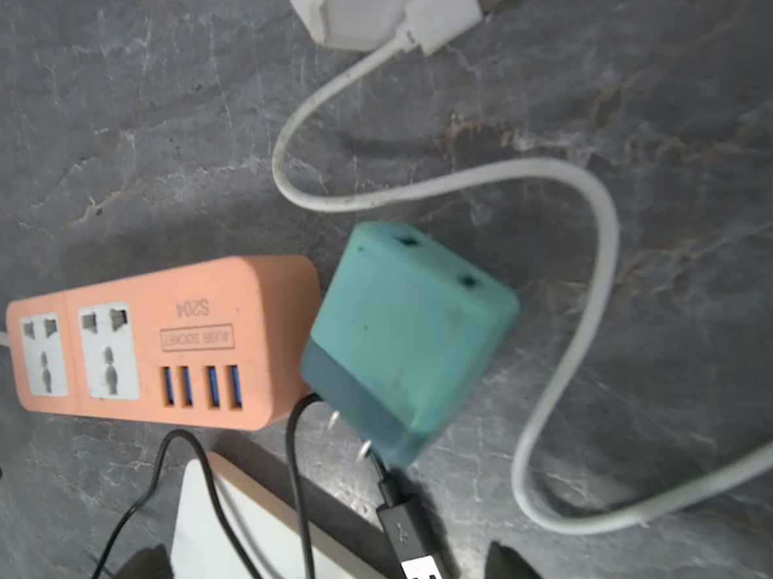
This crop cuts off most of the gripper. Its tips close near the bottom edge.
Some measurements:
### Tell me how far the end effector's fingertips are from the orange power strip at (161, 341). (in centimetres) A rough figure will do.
9 centimetres

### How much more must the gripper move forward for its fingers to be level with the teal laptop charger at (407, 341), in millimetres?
25 millimetres

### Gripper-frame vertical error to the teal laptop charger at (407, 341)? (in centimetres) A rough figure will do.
up: 4 centimetres

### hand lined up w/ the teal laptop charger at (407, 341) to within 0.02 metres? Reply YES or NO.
NO

